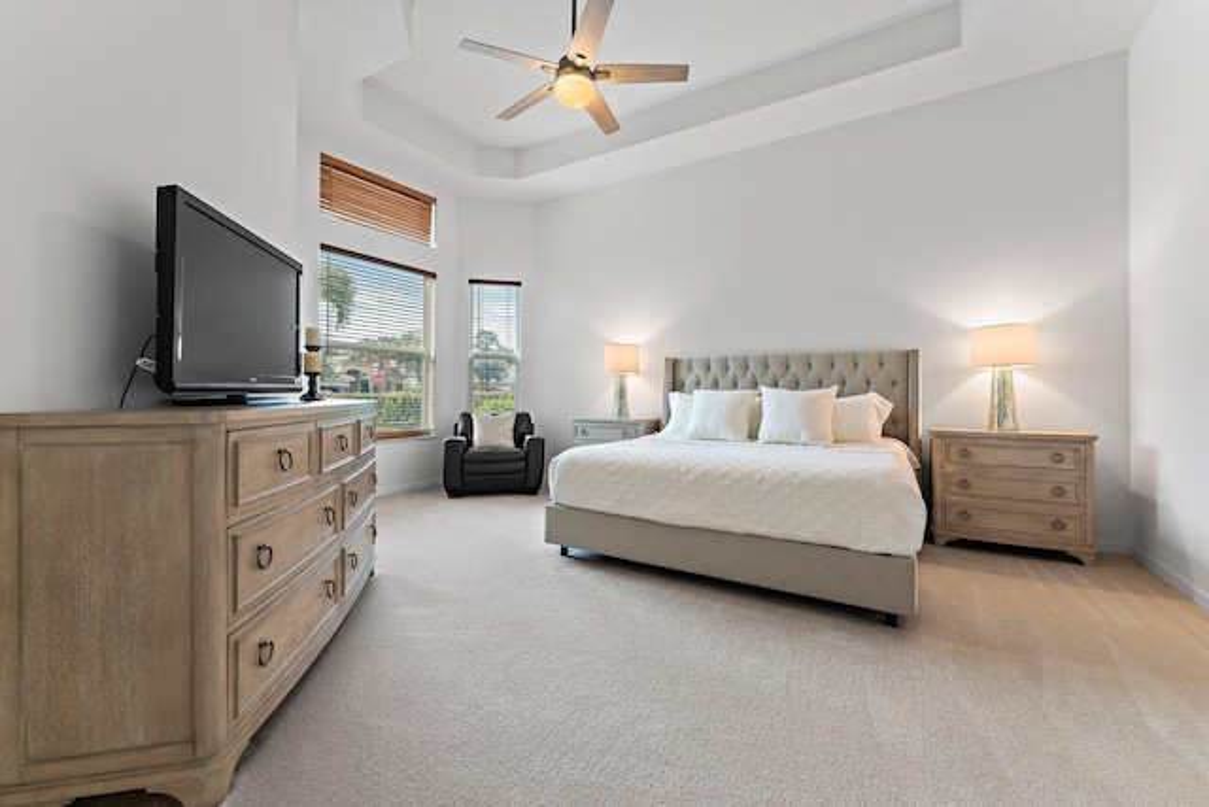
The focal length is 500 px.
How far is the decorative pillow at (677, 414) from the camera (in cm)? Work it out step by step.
Edge pixels: (682, 392), (673, 436)
True size: about 40.9 cm
Size in the image = sqrt((682 - 673)^2 + (436 - 392)^2) = 45 px
Depth = focal length * true size / size in the image = 500 * 40.9 / 45 = 454.4 cm
